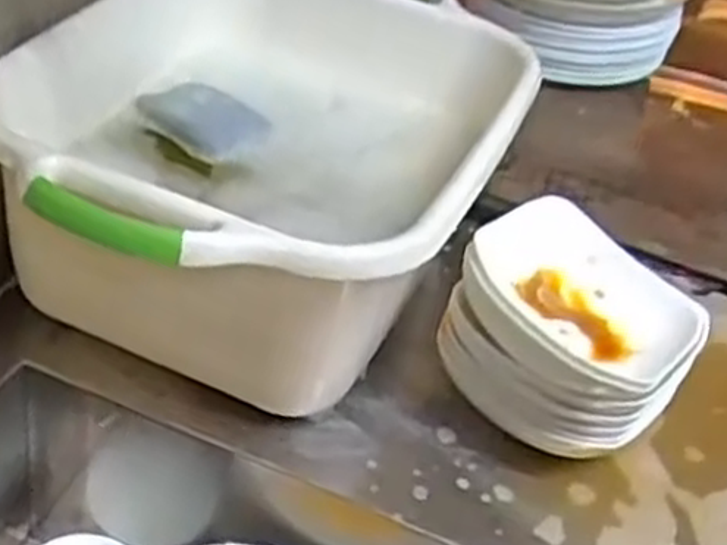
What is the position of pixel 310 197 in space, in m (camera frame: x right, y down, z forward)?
(-0.042, -0.058, 0.792)

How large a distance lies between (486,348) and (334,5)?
0.367m

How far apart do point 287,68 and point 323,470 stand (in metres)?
0.408

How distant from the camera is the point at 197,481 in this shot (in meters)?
0.792

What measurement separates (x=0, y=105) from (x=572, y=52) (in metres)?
0.745

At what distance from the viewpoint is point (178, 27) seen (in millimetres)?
928

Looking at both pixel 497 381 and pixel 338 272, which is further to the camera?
pixel 497 381

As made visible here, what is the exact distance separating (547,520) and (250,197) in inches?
12.52

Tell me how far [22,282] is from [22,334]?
2.57 inches

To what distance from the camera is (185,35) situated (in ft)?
3.067

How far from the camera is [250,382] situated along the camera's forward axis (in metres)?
0.731

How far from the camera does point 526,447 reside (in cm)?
74.8

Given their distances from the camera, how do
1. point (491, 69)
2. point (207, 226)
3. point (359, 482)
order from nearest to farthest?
point (207, 226), point (359, 482), point (491, 69)

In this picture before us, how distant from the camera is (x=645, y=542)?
708mm

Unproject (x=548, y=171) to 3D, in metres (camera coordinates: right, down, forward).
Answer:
(0.186, -0.104, 1.069)

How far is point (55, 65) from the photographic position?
2.470 feet

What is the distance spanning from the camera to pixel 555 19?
1161 millimetres

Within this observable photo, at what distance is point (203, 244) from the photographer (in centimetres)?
55.4

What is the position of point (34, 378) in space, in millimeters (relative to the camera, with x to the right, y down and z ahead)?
(-245, 79, 739)

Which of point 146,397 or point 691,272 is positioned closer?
point 146,397

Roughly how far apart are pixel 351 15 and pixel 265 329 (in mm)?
351

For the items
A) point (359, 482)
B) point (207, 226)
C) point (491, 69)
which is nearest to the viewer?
point (207, 226)
